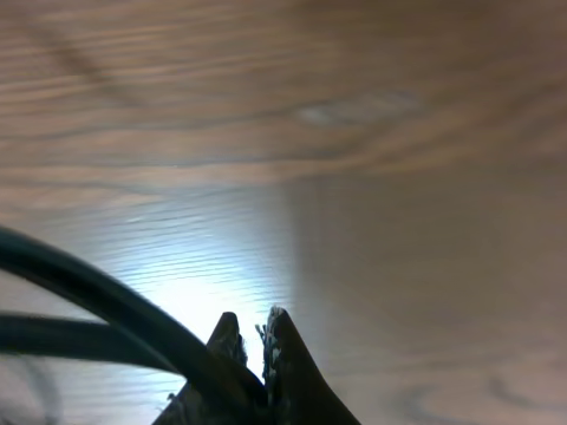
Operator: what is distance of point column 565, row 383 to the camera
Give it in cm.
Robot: About 33.6 centimeters
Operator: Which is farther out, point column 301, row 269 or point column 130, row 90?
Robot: Point column 301, row 269
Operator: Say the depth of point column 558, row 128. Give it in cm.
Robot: About 28.0 centimeters
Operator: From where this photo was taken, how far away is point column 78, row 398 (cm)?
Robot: About 30.0 centimeters
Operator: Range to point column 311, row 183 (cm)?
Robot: About 27.3 centimeters
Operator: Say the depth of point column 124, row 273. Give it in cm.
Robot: About 27.6 centimeters
